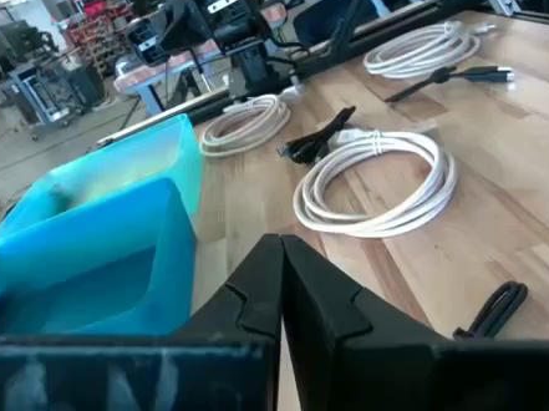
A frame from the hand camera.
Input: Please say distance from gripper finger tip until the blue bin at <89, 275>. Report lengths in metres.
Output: ~0.405 m.
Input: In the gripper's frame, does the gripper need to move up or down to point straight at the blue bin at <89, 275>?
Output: Down.
